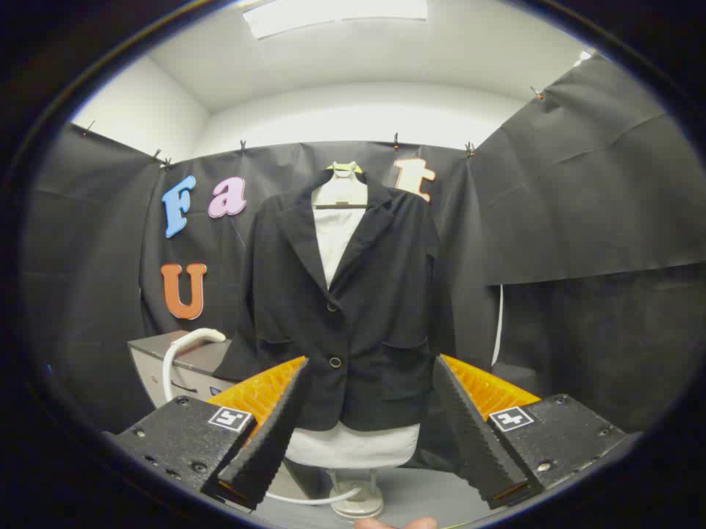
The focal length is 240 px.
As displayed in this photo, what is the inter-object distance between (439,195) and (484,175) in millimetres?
241

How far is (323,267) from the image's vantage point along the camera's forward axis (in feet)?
1.581

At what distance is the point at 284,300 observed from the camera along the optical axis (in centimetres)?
47.2

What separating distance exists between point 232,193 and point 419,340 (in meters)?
1.074

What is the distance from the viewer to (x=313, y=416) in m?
0.381

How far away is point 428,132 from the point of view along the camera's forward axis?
1113mm

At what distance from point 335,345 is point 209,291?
80.4 cm

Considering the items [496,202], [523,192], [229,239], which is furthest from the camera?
[229,239]

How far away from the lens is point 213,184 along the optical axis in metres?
1.019

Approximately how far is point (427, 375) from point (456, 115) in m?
1.669

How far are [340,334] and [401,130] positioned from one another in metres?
1.273

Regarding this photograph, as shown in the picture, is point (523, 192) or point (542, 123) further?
point (523, 192)

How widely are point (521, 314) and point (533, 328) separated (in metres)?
0.095

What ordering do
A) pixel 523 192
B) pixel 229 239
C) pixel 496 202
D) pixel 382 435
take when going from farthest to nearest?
pixel 229 239 → pixel 496 202 → pixel 523 192 → pixel 382 435

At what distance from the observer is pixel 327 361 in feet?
1.401

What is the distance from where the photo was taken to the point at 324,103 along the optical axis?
1214 millimetres

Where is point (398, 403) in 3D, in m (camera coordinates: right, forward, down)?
(0.087, 0.404, 0.333)

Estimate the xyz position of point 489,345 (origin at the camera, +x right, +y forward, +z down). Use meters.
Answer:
(0.596, 0.866, 0.418)

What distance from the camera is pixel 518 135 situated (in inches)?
21.97

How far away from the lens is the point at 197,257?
96.0 centimetres

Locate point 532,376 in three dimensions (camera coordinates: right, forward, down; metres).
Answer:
(0.701, 0.632, 0.522)

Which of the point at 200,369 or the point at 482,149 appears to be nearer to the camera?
the point at 200,369

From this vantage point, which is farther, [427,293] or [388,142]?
[388,142]
